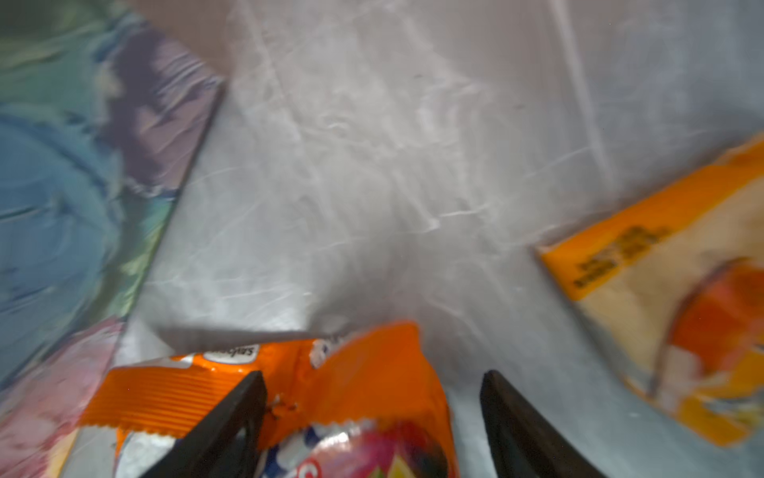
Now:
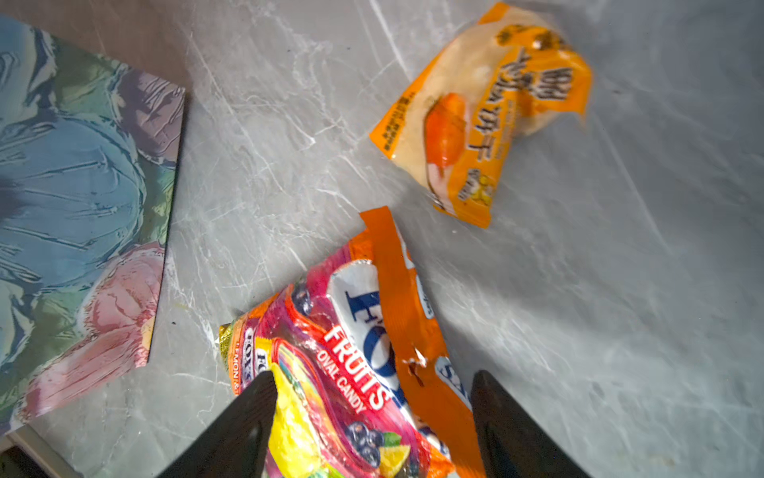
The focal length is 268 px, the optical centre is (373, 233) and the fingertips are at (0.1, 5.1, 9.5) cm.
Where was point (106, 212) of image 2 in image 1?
[30, 299]
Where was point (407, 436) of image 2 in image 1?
out of view
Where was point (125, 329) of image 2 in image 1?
[21, 466]
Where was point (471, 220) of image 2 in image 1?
[698, 429]
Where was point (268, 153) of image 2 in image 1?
[351, 221]
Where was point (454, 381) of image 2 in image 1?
out of view
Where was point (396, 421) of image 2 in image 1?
out of view
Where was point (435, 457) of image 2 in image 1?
out of view
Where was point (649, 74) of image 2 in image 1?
out of view
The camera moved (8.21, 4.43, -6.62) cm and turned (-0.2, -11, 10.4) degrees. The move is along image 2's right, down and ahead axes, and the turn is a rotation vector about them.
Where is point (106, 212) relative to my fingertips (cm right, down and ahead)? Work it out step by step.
Match in image 1: (30, 299)
Lens distortion: small
Corrected for the turn = (30, 299) rotated by (0.2, 11, -10.4) degrees = (153, 332)
Disparity in y = 332 − 212 = 120 px
Pixels from centre = 332 − 233 = 99 px
Depth = (focal length × move down − pixels from centre × move ahead) ÷ disparity = (268 × 4.43 − 99 × (-6.62)) ÷ 120 = (1187.24 − (-655.38)) ÷ 120 = 1842.62 ÷ 120 = 15.4 cm
Right of the camera = (x − centre x) × depth ÷ focal length = (106 − 373) × 15.4 ÷ 268 = -15.3 cm
Down from the camera = (y − centre y) × depth ÷ focal length = (212 − 233) × 15.4 ÷ 268 = -1.2 cm
From the fingertips = (right, down, depth) − fingertips = (-15.3, -1.2, 15.4) − (0.1, 5.1, 9.5) = (-15.4, -6.3, 5.9) cm
If I closed now, would that point be between the fingertips? no
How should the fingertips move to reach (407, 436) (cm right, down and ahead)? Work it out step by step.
Match in image 1: out of view, so can't triangulate
Depth ≈ 12.2 cm
Right of the camera ≈ 1.5 cm
Down from the camera ≈ 8.6 cm
From the fingertips = (right, down, depth) − fingertips = (1.5, 8.6, 12.2) − (0.1, 5.1, 9.5) = (1.4, 3.5, 2.7) cm
If I closed now, would that point be between the fingertips? no
